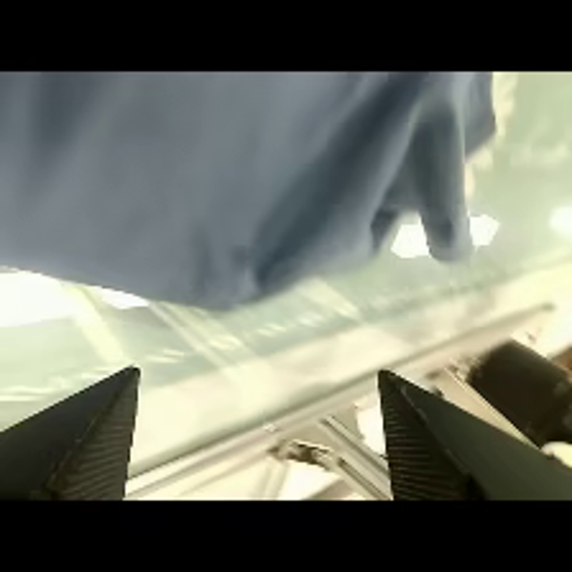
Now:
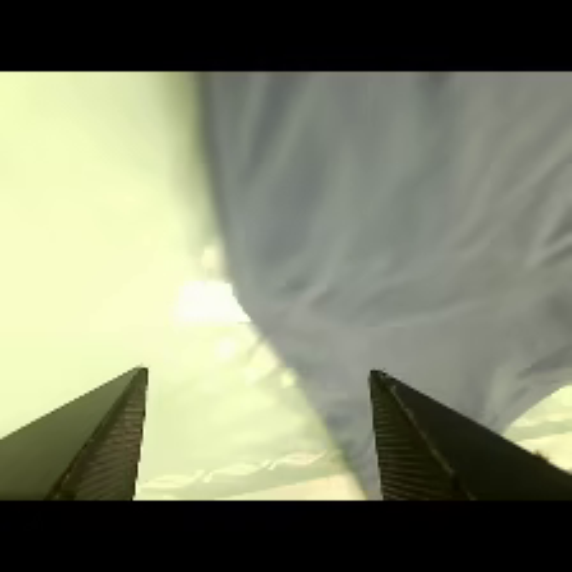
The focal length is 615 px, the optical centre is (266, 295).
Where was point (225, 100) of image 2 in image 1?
out of view
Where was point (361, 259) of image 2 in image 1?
out of view
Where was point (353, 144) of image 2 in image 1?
out of view
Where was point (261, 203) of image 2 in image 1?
out of view
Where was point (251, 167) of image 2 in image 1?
out of view
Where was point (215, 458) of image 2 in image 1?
out of view
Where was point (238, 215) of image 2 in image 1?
out of view
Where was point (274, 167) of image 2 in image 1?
out of view
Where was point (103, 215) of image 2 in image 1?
out of view
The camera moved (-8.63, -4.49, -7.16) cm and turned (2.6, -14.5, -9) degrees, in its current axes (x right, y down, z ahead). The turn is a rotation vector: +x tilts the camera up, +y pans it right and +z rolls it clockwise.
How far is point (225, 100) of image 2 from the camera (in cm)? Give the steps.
Match in image 1: out of view, so can't triangulate
Depth by eye ≈ 18.9 cm
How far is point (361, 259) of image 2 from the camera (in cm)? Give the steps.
Match in image 1: out of view, so can't triangulate
Depth by eye ≈ 25.2 cm
